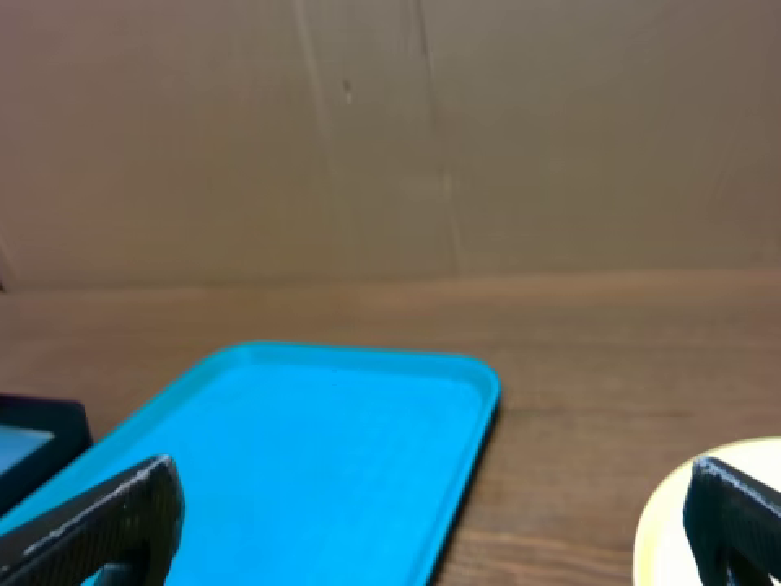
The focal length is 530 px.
Query: What lateral offset separates the light-blue plate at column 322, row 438 from the gripper's fingertips, in meters?
Result: left: 0.084
Query: Along the approach axis, how far is the light-blue plate ahead of the jaws, in meters? Just the number.
Result: 0.244
